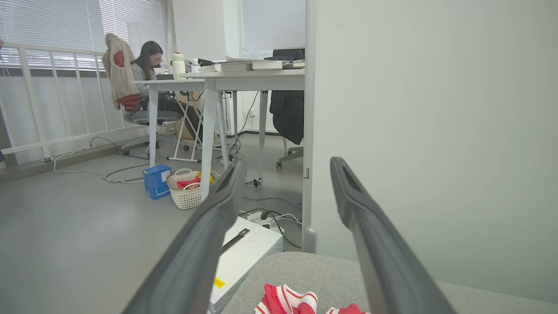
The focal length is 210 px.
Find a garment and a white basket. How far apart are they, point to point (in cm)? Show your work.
Garment: pixel (117, 59), depth ≈ 184.3 cm
White basket: pixel (186, 197), depth ≈ 126.7 cm
Difference across the image ≈ 140.8 cm
Depth difference = 184.3 - 126.7 = 57.6 cm
Straight-line distance = sqrt(difference across the image^2 + depth difference^2) = sqrt(140.8^2 + 57.6^2) = 152.1 cm
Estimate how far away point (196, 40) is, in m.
2.699
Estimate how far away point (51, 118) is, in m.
1.925
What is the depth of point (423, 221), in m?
0.539
